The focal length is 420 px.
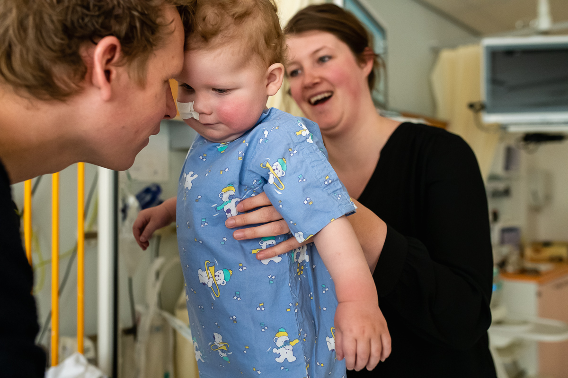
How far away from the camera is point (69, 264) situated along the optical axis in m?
1.60

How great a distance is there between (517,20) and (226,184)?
448 centimetres

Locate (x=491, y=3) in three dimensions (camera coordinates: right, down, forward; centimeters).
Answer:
(181, -163, 366)

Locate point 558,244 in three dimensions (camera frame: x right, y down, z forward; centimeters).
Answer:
(291, 59, 442)

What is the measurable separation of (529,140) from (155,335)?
3.61m

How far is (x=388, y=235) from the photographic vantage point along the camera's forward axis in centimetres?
77

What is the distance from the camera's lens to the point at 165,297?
190cm

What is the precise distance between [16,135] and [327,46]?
35.0 inches

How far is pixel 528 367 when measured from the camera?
3301 mm

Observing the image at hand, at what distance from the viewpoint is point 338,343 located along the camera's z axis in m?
0.57

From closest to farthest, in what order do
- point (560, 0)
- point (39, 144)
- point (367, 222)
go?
point (39, 144)
point (367, 222)
point (560, 0)

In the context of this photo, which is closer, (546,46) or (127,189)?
(127,189)

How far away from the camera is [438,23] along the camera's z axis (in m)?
3.94

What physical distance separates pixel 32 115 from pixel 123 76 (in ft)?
0.35

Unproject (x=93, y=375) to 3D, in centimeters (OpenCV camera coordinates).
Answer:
(-53, 52, 116)

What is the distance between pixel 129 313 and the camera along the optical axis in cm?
172

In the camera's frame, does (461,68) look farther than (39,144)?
Yes

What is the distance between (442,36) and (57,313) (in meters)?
4.01

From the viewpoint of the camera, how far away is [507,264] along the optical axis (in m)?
3.69

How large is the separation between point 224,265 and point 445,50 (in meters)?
3.67

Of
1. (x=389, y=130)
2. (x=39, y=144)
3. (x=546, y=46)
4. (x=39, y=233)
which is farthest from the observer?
(x=546, y=46)

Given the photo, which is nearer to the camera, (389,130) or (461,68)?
(389,130)

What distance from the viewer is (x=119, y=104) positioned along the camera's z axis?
1.65 feet
